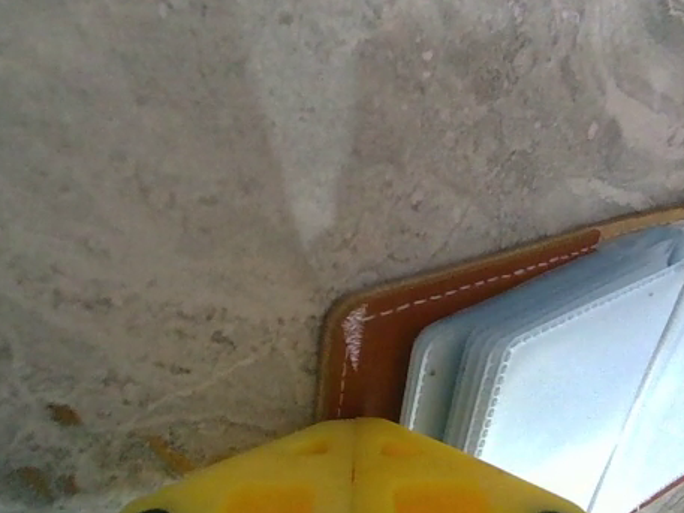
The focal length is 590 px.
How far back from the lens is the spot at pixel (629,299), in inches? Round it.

Estimated at 4 in.

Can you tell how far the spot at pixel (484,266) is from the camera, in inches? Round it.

It's roughly 4 in from the lens.

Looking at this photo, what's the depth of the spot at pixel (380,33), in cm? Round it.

7 cm, roughly.

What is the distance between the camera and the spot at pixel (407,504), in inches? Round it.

About 3 in.

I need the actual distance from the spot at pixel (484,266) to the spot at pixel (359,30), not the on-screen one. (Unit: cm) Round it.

Somewhere around 4 cm.

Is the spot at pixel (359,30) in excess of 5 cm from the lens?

yes

